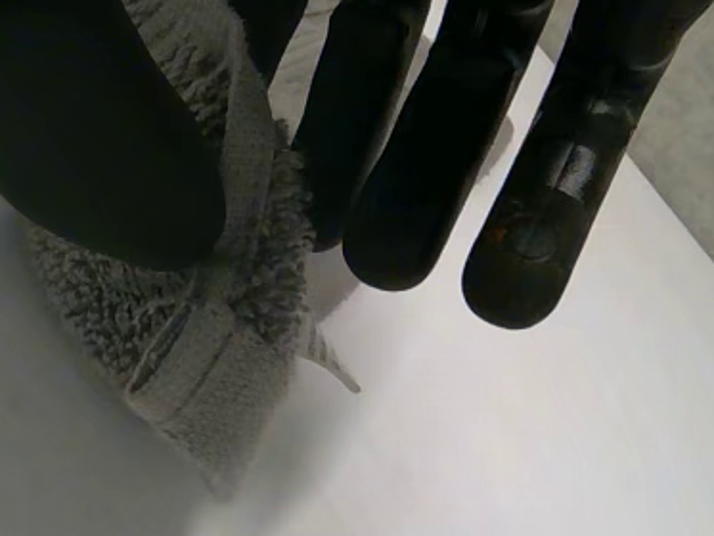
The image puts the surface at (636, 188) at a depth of 60.9 centimeters.
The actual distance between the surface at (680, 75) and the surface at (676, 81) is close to 0.5 centimeters.
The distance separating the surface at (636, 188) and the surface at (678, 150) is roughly 6.4 centimeters.
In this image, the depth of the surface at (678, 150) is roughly 64.1 centimeters.
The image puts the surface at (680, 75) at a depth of 62.7 centimeters.
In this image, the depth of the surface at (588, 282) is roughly 39.4 centimeters.
